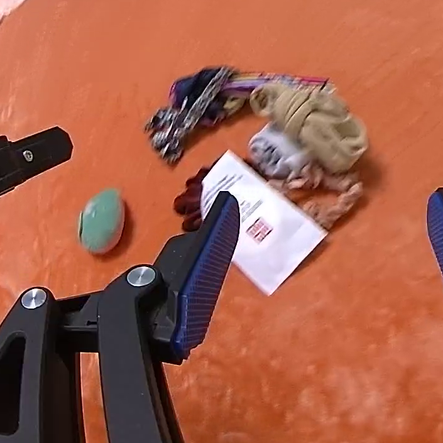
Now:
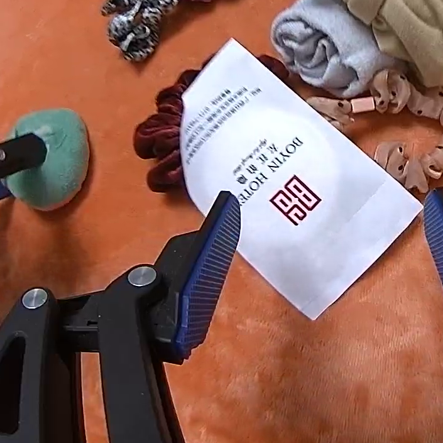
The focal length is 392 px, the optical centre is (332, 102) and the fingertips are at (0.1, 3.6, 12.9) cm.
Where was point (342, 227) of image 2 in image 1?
[282, 244]
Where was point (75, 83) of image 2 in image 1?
[128, 174]
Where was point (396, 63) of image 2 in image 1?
[313, 160]
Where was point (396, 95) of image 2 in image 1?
[315, 177]
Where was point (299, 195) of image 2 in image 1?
[261, 228]
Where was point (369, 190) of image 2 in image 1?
[296, 226]
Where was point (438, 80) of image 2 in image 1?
[334, 168]
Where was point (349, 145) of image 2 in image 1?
[285, 203]
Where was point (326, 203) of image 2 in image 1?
[274, 232]
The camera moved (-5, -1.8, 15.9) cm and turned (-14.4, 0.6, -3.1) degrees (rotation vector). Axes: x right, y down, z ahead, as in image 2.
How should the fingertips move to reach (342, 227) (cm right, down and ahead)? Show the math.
In image 1: (282, 244)
Lens distortion: too large to triangulate
Depth by eye ≈ 15.4 cm
Right of the camera ≈ 0.4 cm
Down from the camera ≈ 5.1 cm
Offset = (right, down, depth) − fingertips = (0.4, 5.1, 15.4) − (0.1, 3.6, 12.9) = (0.3, 1.5, 2.5) cm
If I closed now, would that point be between the fingertips? no
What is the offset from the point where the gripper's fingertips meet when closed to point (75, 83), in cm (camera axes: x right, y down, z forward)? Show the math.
In image 1: (128, 174)
Lens distortion: too large to triangulate
Depth by eye ≈ 24.4 cm
Right of the camera ≈ -19.1 cm
Down from the camera ≈ -1.4 cm
Offset = (right, down, depth) − fingertips = (-19.1, -1.4, 24.4) − (0.1, 3.6, 12.9) = (-19.2, -5.0, 11.5) cm
If I closed now, would that point be between the fingertips? no
